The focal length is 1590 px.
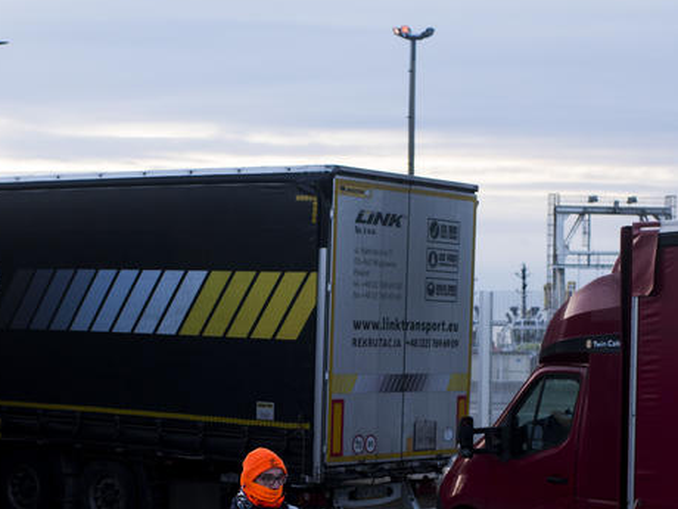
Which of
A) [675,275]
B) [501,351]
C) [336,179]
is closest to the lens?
[675,275]

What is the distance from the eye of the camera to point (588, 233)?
56.1 metres

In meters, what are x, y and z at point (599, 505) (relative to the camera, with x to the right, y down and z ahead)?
(1.94, 1.87, 11.84)

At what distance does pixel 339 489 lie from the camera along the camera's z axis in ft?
49.2

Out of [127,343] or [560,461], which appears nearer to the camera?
[560,461]

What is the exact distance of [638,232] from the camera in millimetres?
11476

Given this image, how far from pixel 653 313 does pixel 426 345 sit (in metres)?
4.59

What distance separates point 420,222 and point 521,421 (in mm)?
3310

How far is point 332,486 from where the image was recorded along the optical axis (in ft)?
48.5

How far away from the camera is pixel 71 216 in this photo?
55.3 feet

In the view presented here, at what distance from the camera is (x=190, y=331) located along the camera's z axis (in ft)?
51.2

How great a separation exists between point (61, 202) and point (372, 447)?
4.48 m

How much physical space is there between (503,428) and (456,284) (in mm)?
3512

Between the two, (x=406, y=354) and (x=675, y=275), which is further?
(x=406, y=354)

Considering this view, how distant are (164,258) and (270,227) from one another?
147 centimetres

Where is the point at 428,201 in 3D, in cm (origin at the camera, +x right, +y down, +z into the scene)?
(86, -51, 1552)

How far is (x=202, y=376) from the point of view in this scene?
15.5 metres

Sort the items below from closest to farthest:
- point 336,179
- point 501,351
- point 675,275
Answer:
point 675,275
point 336,179
point 501,351

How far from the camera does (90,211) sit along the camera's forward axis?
657 inches

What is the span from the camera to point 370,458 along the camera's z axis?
1505 centimetres

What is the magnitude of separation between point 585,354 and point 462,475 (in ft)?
5.34

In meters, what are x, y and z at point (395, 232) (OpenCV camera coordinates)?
(0.54, -0.21, 15.24)

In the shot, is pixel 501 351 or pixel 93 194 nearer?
pixel 93 194
